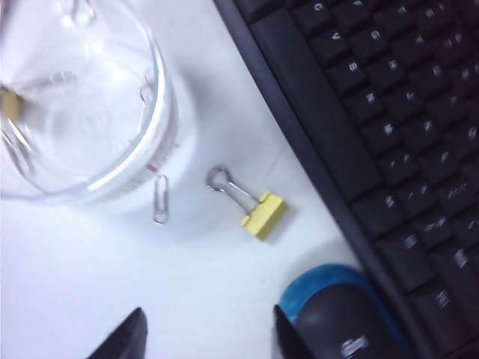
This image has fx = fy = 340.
Question: If I stand where the camera is, which way do I move my hand to go from the mouse at column 331, row 315 to the paperclip at column 160, row 200, left or right?
Answer: left

Question: For someone being photographed and looking back at this camera, is the mouse at column 331, row 315 on their left or right?
Answer: left

Question: Which sits closer to the frame's right border: the paperclip at column 160, row 200 or the paper clip at column 260, row 220?
Answer: the paper clip

